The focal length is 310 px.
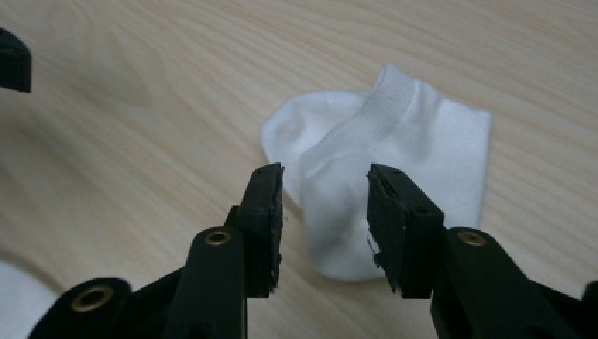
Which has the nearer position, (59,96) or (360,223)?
(360,223)

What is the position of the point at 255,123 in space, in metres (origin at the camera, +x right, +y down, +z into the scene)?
(-0.022, -0.024, 0.160)

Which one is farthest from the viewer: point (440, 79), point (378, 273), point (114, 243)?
point (440, 79)

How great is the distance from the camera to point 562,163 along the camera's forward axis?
14.3cm

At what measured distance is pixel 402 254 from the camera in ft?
0.22

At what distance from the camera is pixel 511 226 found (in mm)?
133

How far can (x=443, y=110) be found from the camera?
0.450 ft

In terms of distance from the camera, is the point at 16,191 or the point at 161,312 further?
the point at 16,191

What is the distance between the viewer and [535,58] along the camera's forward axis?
6.56 inches

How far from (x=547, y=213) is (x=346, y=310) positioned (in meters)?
0.10

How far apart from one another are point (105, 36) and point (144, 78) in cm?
4.9

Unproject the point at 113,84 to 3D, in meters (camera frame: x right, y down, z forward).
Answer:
(-0.107, -0.050, 0.177)

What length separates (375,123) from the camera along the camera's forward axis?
5.05 inches

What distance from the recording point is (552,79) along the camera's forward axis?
16.1cm

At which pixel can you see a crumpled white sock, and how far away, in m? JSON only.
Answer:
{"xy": [395, 156], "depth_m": 0.127}

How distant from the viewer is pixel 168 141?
0.16 m

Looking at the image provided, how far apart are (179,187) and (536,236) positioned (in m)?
0.16

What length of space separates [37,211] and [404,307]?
17.6cm
